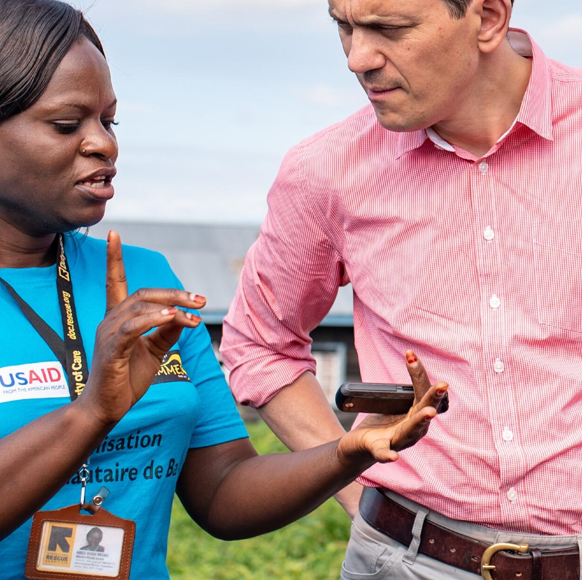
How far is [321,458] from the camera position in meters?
2.31

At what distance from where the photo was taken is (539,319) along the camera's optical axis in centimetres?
261

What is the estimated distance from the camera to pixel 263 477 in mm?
2362

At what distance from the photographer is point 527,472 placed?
257 centimetres

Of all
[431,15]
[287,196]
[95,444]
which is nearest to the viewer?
[95,444]

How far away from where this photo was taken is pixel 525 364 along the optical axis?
2.61 m

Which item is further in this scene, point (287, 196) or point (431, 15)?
point (287, 196)

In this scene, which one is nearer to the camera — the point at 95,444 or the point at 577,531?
the point at 95,444

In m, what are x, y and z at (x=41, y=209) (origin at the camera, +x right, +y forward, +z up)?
(-0.41, 2.24, 0.13)

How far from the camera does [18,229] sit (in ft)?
7.53

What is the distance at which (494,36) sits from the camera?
2591mm

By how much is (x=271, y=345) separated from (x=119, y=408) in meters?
1.11

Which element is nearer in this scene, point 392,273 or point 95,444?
point 95,444

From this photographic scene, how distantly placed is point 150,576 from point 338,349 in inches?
753

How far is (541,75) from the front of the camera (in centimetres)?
265

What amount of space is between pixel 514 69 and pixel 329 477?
93 centimetres

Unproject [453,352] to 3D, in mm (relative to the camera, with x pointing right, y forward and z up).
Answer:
(319, 2647, -123)

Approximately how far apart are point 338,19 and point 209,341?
25.9 inches

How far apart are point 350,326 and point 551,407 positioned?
68.2 feet

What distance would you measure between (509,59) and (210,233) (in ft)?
72.1

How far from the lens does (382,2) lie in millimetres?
2476

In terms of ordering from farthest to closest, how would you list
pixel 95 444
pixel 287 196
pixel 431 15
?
pixel 287 196 → pixel 431 15 → pixel 95 444

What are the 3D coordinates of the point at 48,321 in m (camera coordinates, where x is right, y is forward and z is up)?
(-0.41, 2.25, -0.05)
